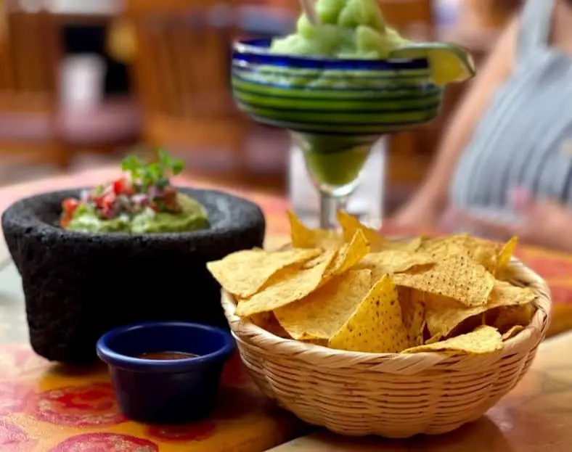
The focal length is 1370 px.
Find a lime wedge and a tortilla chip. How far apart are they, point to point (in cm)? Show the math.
Lime wedge: pixel (440, 60), depth ~ 92.1 cm
Tortilla chip: pixel (253, 268), depth ~ 77.5 cm
Offset in the image plane ~ 18.1 cm
Depth offset = 92.1 - 77.5 = 14.6 cm
Distance = sqrt(offset in the image plane**2 + depth offset**2) = sqrt(18.1**2 + 14.6**2) = 23.3 cm
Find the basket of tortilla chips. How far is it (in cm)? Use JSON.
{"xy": [382, 326], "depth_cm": 72.1}
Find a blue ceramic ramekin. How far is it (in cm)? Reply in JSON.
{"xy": [166, 376], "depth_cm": 74.3}
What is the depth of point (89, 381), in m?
0.806
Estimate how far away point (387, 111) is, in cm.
90.6
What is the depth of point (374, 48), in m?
0.908
